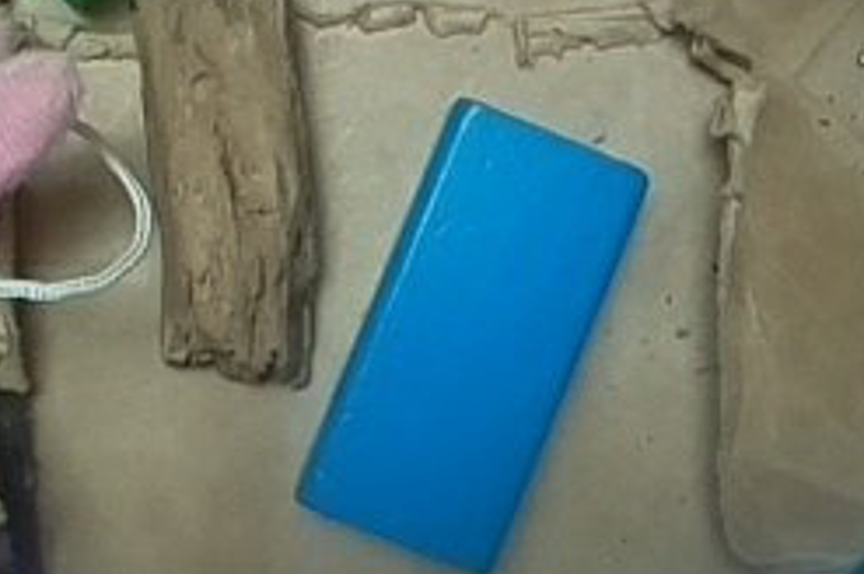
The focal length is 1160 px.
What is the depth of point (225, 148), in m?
0.159
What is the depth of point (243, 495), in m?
0.171
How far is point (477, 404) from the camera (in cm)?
15.9
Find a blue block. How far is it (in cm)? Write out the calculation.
Pixel: (522, 215)
Edges: (390, 542), (554, 136)
Apparent size = √((554 - 390)² + (542 - 136)²) = 438 px
Real size ≈ 6.0 cm
Distance = focal length × real size / apparent size = 1160 × 6.0 / 438 = 15.9 cm
